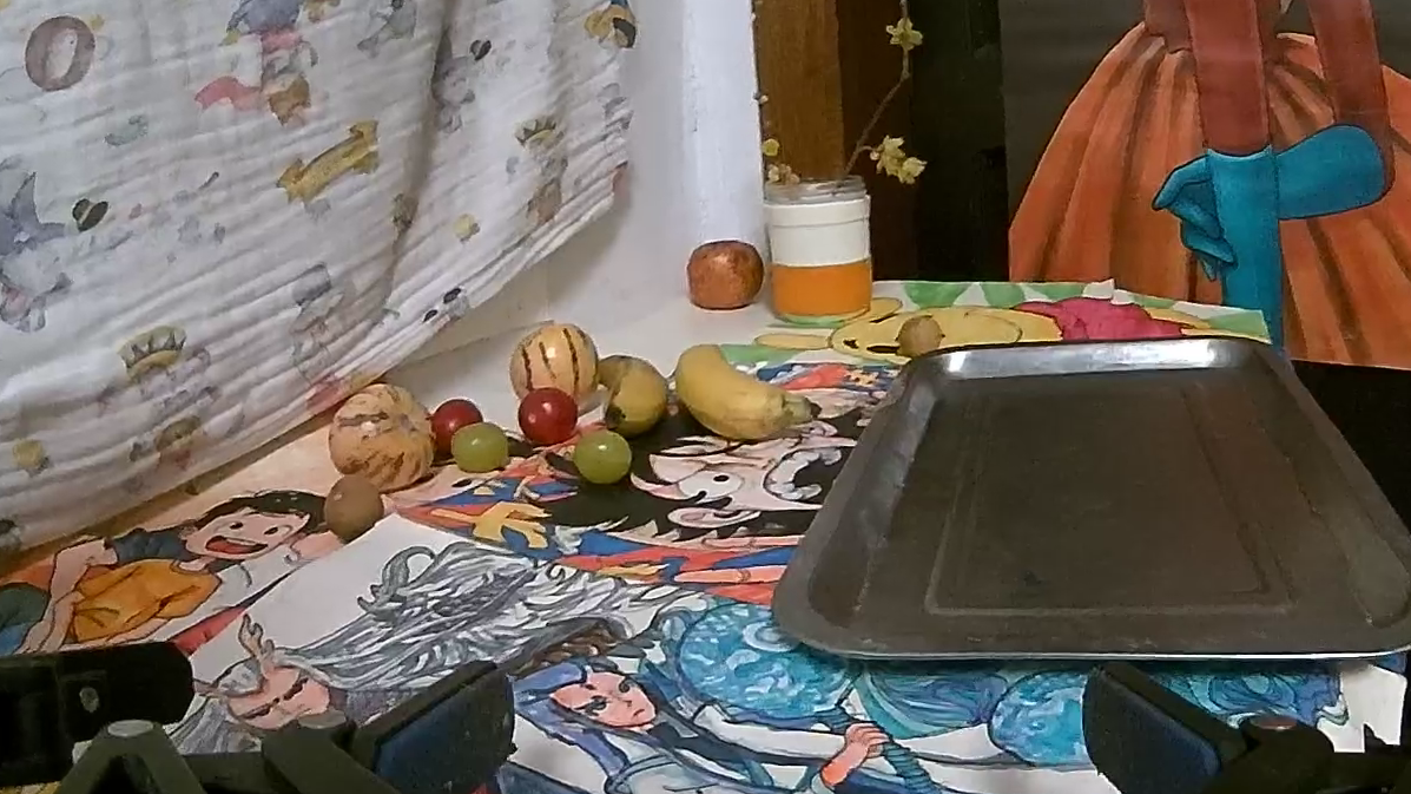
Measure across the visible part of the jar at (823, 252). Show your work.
Real size: about 7.6 cm
Edge pixels: (771, 257), (869, 249)
Size in pixels = sqrt((869 - 771)^2 + (257 - 249)^2) = 98 px
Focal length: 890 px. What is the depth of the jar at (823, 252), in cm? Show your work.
Distance = focal length * real size / size in pixels = 890 * 7.6 / 98 = 69.0 cm
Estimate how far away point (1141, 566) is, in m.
0.278
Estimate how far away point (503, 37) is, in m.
0.525
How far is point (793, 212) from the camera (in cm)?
65.6
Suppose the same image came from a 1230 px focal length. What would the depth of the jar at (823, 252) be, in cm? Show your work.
Distance = focal length * real size / size in pixels = 1230 * 7.6 / 98 = 95.4 cm
